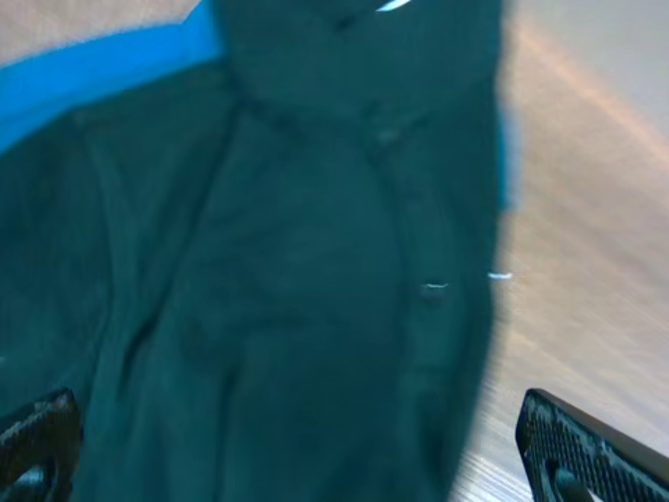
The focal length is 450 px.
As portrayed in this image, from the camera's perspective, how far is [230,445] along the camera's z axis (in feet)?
0.608

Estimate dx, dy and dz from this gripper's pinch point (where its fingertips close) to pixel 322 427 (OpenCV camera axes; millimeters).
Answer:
(2, 44, 106)

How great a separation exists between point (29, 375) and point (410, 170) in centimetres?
19.8

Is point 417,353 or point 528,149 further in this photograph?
point 528,149

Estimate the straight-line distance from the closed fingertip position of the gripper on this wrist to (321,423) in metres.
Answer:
0.114

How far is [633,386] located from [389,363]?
156mm

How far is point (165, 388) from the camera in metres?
0.184

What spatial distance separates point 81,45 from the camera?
0.695 feet

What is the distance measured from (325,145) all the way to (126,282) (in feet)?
0.375

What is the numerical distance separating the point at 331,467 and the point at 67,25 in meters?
0.247

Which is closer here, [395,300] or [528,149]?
[395,300]

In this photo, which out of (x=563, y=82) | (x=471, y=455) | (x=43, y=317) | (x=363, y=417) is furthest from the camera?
(x=563, y=82)

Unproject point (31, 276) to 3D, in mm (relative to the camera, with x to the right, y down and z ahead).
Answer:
(-126, 11, 178)

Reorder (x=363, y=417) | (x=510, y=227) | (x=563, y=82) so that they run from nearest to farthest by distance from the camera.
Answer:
(x=363, y=417)
(x=510, y=227)
(x=563, y=82)

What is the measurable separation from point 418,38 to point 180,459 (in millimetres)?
245

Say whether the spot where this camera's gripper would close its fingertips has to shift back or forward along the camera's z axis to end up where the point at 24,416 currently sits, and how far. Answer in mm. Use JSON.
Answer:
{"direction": "back", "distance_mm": 20}

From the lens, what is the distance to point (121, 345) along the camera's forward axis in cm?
18.3

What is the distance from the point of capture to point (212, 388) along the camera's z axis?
189 mm

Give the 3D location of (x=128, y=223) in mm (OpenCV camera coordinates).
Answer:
(-92, -12, 195)

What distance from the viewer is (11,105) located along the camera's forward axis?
19.4 cm

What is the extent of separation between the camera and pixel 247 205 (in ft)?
0.682

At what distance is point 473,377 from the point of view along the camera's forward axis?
232mm

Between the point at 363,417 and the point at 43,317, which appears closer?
the point at 43,317

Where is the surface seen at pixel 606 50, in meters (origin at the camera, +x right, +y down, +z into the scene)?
(0.176, -0.129, 0.303)

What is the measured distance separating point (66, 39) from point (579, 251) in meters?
0.305

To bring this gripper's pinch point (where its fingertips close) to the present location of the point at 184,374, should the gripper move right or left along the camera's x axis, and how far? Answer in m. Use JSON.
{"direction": "left", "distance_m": 0.056}

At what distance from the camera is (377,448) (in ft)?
0.682
